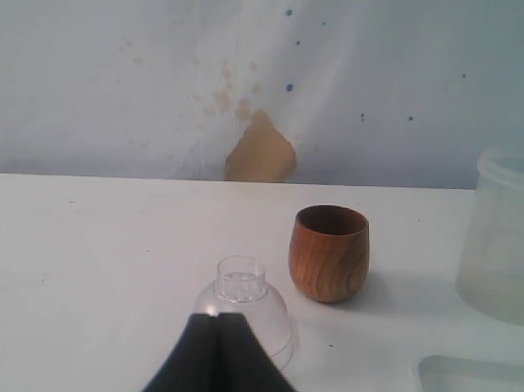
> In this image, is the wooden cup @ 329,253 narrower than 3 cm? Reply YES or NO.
NO
